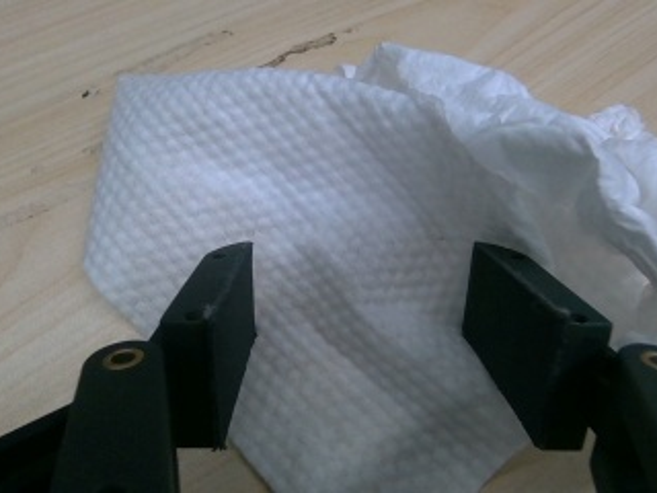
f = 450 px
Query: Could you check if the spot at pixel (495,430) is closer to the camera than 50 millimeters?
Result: no
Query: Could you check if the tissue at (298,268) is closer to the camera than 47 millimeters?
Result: no
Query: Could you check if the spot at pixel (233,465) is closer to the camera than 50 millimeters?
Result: no
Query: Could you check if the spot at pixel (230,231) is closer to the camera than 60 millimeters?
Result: no
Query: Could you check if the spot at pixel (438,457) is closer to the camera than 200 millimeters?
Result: yes
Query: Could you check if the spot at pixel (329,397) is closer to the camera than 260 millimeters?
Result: yes
